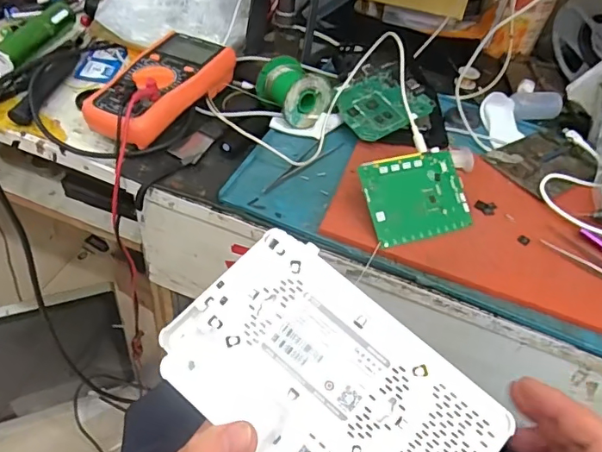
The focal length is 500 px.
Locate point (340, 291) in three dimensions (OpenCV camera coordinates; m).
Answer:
(0.022, 0.037, 0.277)

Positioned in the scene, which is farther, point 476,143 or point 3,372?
point 3,372

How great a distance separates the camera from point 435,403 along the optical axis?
25.7 cm

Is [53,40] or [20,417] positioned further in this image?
[20,417]

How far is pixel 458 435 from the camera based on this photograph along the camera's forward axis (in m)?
0.253

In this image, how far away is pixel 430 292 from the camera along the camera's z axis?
0.455 metres

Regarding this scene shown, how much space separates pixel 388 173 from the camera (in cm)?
47.8

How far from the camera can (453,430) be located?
0.831 feet

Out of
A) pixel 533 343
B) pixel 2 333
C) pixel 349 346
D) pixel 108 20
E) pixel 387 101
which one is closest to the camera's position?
pixel 349 346

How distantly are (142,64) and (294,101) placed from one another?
0.180 metres

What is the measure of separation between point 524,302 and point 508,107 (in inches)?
11.58

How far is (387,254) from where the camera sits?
46.1cm

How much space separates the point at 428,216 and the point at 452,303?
86 millimetres

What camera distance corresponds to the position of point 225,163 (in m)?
0.532

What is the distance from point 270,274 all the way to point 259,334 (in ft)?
0.109

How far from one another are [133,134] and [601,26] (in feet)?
2.272

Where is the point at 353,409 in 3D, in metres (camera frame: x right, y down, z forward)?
(0.027, 0.095, 0.260)

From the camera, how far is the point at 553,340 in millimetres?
441

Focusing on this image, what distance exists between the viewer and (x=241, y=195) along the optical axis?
0.488 meters

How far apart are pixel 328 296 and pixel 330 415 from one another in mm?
62

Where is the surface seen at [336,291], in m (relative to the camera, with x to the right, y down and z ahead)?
(0.020, 0.036, 0.277)

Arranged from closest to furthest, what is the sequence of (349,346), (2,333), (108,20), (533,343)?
(349,346) < (533,343) < (108,20) < (2,333)

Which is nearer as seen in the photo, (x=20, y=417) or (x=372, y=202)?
(x=372, y=202)
